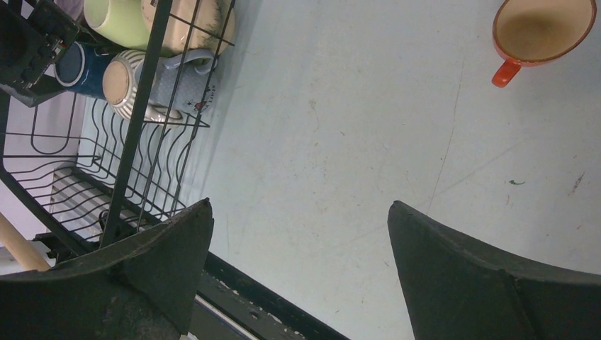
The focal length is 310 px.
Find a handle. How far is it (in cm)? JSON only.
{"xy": [509, 67], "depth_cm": 25.5}
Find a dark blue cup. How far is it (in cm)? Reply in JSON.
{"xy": [80, 67], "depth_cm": 43.0}
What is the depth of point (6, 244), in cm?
37.3
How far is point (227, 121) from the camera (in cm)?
45.5
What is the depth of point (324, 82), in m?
0.38
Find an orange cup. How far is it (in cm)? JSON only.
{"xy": [541, 27], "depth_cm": 27.1}
